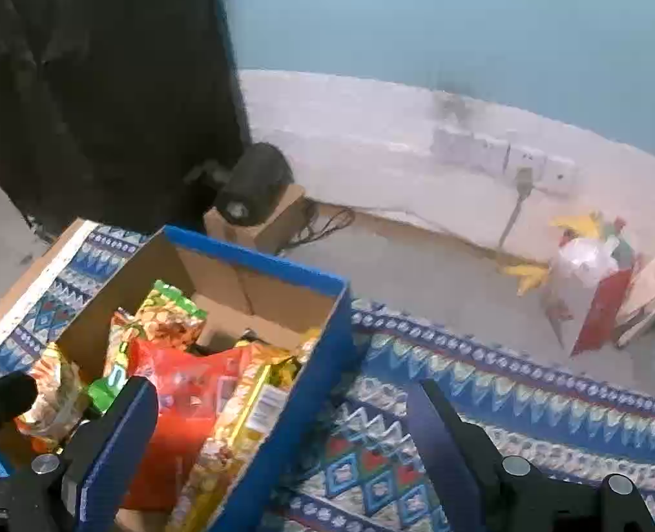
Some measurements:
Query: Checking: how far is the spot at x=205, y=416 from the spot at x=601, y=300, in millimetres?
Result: 742 mm
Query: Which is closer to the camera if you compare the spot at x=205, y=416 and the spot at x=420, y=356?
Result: the spot at x=205, y=416
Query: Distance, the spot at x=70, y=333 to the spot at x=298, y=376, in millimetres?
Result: 232 mm
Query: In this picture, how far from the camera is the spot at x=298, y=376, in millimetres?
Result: 272 mm
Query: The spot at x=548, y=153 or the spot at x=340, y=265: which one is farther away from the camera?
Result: the spot at x=340, y=265
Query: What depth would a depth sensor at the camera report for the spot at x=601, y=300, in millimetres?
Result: 651 mm
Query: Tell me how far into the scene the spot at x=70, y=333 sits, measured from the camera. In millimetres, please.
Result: 322 mm
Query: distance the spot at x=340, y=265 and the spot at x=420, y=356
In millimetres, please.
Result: 631 mm
